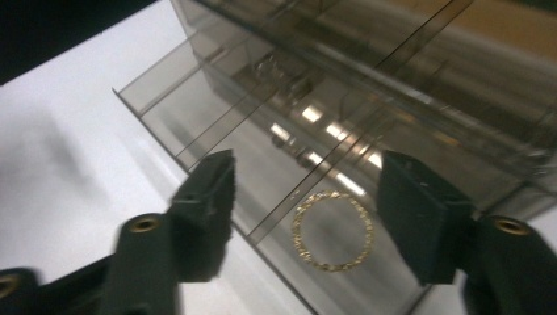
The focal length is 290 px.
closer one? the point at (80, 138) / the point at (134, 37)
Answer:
the point at (80, 138)
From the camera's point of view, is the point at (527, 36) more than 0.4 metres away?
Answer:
no
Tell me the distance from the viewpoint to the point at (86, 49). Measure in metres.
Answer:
0.345 metres
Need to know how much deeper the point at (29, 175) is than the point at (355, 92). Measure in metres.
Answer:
0.131 metres
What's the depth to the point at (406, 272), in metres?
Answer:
0.169 metres
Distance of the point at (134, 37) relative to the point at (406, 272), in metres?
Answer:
0.374 metres
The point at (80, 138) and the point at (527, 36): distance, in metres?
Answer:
0.410 metres
